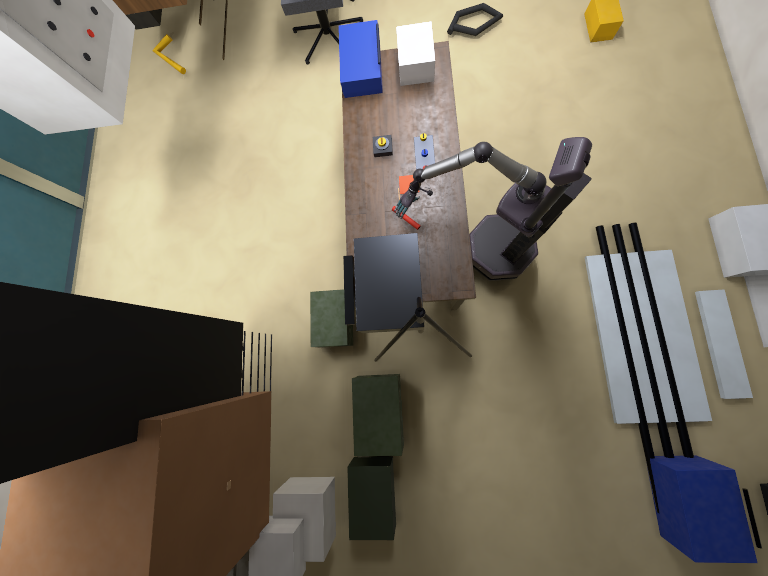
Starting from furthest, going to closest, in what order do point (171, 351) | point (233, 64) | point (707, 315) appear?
point (233, 64), point (707, 315), point (171, 351)

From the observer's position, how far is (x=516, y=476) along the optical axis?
8.099ft

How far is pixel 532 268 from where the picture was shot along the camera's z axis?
2756mm

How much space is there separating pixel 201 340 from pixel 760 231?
3883 millimetres

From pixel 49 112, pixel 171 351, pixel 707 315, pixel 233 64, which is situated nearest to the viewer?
pixel 171 351

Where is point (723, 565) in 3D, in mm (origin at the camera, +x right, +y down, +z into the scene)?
(2321, 1897, 2226)

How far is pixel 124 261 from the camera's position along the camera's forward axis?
126.31 inches

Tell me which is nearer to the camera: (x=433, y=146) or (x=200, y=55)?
(x=433, y=146)

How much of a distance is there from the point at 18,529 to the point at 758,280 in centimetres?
466.3

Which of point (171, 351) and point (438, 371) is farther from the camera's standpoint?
point (438, 371)

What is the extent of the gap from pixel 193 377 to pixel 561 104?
3651 mm

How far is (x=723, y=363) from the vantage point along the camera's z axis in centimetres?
241.7

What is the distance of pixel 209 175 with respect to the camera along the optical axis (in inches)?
129.59

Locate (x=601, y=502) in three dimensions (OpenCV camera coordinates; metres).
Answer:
(1.586, 1.565, 2.375)

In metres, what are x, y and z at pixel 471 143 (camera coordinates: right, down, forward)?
(0.817, -1.349, 3.040)

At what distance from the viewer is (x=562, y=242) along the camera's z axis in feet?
9.087

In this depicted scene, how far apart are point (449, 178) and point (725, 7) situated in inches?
127.54

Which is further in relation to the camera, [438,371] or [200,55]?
[200,55]

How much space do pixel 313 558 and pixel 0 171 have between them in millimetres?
3888

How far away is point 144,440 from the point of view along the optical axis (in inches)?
51.78

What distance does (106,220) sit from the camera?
332.4 centimetres

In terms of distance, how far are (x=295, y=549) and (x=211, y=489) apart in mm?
800

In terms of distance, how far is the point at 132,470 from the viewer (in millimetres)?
1297
